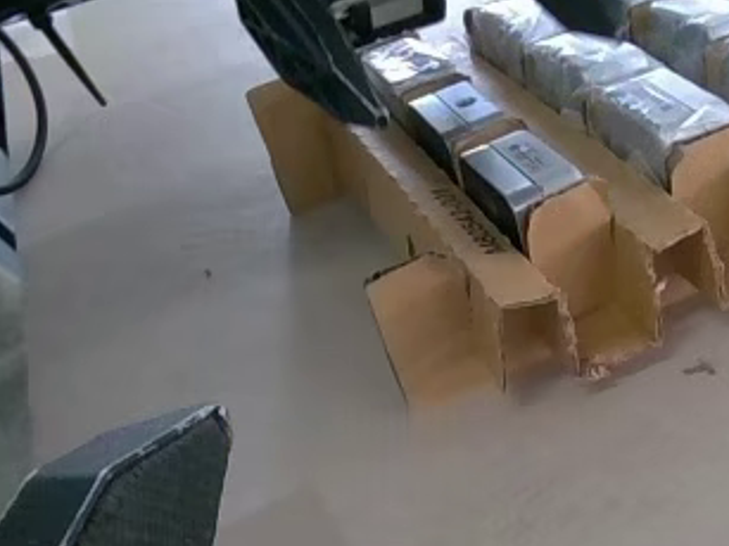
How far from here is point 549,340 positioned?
0.253 meters

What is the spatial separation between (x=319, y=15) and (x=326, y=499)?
143mm

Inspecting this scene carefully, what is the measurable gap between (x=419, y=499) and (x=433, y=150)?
0.400 ft

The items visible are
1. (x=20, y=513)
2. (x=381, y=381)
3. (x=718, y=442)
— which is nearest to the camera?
(x=20, y=513)

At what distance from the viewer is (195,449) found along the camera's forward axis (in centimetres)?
9.3

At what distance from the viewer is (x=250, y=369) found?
0.307m

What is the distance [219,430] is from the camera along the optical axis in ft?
0.331

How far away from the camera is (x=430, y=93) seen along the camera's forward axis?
0.324 m

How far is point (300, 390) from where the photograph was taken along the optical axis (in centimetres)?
29.1

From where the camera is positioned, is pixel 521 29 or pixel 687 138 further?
pixel 521 29

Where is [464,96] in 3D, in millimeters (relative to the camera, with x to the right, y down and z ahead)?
(34, -58, 317)

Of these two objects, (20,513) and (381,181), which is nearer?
(20,513)

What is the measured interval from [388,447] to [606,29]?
0.510 ft

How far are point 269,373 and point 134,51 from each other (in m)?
0.345

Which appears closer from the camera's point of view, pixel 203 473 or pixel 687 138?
pixel 203 473

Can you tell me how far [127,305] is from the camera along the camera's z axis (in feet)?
1.169

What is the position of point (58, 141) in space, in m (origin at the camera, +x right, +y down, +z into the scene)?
(-0.153, -0.066, 0.504)

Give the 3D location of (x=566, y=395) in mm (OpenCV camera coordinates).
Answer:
(56, 33, 254)

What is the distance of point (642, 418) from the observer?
239mm

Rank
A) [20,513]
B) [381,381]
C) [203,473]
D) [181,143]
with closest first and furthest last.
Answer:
[20,513] → [203,473] → [381,381] → [181,143]

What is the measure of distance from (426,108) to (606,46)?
0.208ft

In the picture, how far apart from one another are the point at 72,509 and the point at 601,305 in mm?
214

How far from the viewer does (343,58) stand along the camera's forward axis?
28.4 centimetres
